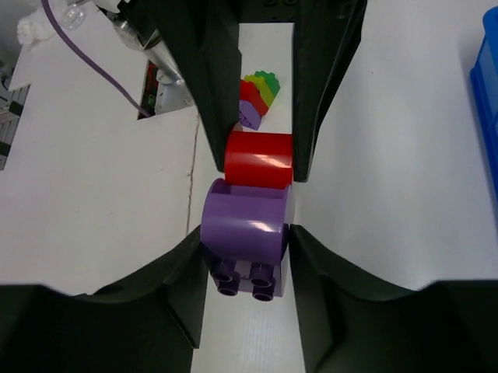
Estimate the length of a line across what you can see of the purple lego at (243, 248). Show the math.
Actual size ≈ 4.5 cm
Endpoints: (238, 289), (251, 187)
Size in the image = √((251 − 238)² + (289 − 187)²) = 103 px
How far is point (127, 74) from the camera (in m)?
0.62
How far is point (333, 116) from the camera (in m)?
0.41
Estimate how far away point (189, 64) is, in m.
0.12
